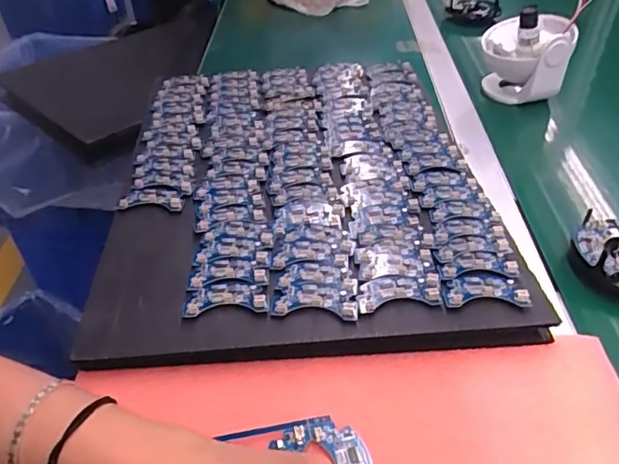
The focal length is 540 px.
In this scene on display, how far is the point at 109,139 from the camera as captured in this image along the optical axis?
3.114ft

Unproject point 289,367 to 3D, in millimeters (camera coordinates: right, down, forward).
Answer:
(-15, 104, 415)

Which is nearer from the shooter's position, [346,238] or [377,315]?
[377,315]

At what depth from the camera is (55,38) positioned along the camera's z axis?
1.437m

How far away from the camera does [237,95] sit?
71.3cm

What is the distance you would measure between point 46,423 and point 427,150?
457mm

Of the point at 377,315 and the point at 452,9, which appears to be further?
the point at 452,9

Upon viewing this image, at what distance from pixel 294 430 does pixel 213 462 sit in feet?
0.261

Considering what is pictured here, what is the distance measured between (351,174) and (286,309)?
19.9 cm

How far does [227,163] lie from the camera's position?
58.8 cm

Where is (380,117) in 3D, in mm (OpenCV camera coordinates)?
(87, -140, 668)

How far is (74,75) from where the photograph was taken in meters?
1.270

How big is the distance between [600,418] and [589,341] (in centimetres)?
7.0

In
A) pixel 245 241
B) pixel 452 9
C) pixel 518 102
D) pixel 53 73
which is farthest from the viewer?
pixel 53 73

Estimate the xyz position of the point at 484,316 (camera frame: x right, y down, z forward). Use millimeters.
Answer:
(134, 65, 418)

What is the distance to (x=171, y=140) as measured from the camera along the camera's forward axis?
2.068 ft

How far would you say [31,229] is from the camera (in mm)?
1218

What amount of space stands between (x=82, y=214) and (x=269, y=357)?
87.1cm

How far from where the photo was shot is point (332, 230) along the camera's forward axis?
494mm

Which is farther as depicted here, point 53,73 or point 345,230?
point 53,73

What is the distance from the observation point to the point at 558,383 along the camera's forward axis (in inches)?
15.60

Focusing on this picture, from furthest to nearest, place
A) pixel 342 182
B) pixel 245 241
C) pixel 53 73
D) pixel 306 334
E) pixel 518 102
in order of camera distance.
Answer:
pixel 53 73
pixel 518 102
pixel 342 182
pixel 245 241
pixel 306 334

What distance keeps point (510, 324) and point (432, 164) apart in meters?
0.226
